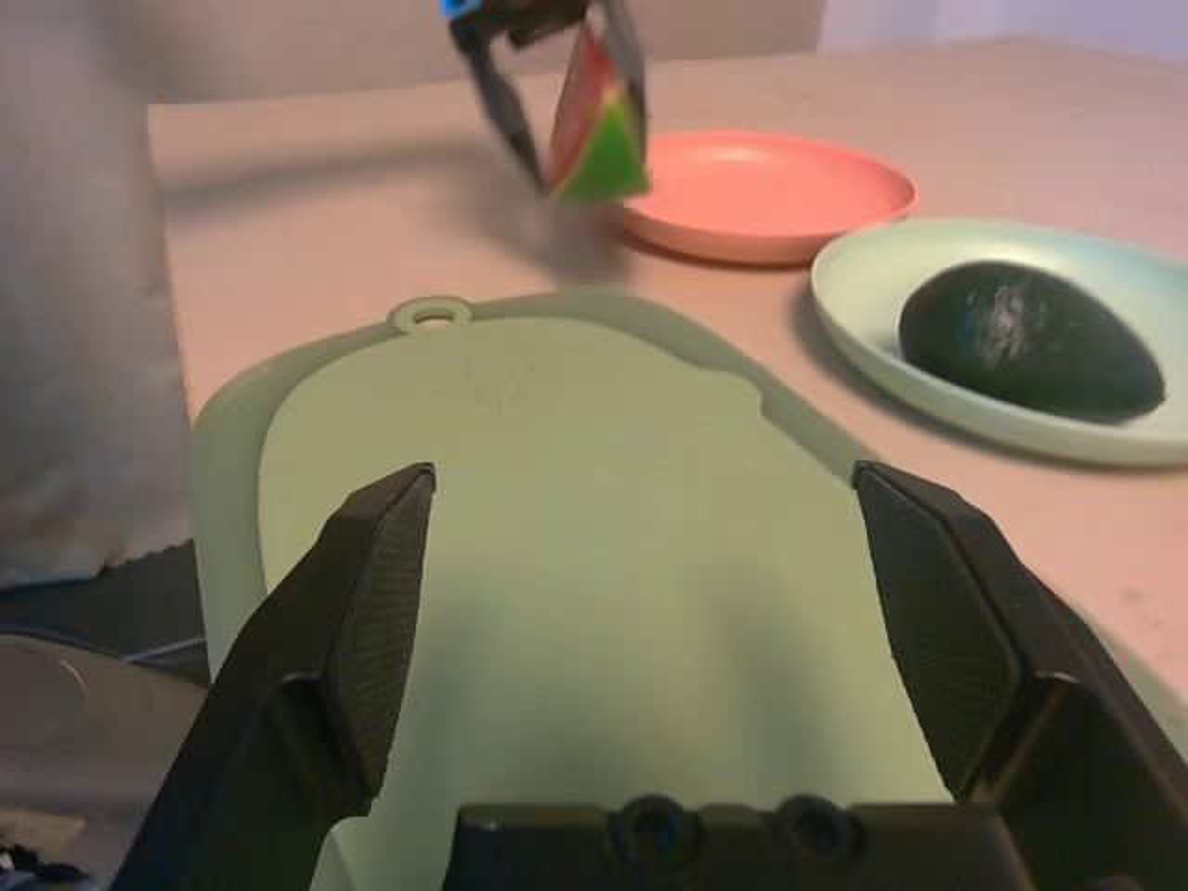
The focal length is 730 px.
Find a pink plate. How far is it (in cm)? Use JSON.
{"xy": [736, 195], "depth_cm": 44.1}
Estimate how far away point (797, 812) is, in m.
0.062
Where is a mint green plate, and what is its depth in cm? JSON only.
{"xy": [867, 273], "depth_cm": 35.2}
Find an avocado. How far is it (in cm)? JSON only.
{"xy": [1008, 333], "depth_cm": 25.7}
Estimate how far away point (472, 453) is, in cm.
25.1
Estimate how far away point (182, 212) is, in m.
0.430
